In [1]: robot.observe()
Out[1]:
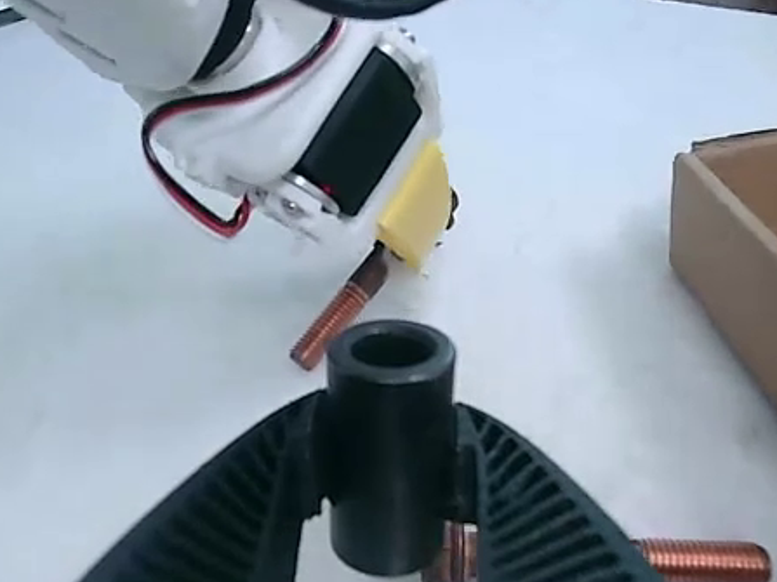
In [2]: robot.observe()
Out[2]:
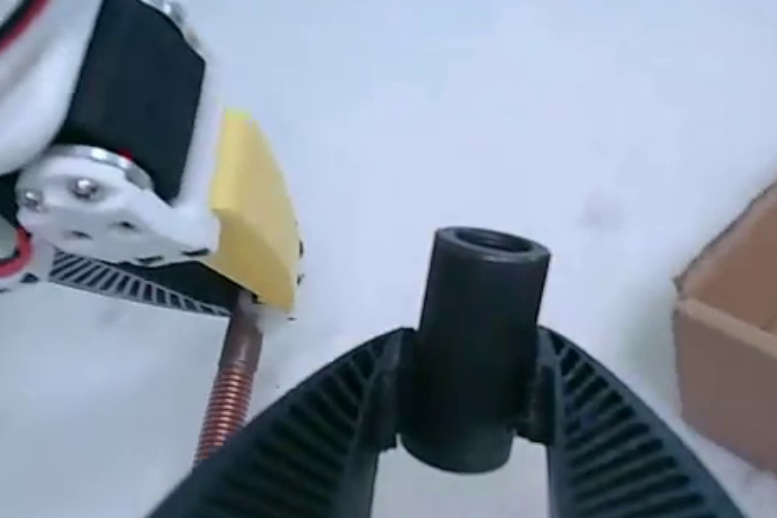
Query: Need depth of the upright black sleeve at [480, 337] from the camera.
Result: 11.7 cm.
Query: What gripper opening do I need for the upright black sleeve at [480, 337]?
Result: 1.9 cm.
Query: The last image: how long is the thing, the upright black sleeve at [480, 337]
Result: 3.9 cm.
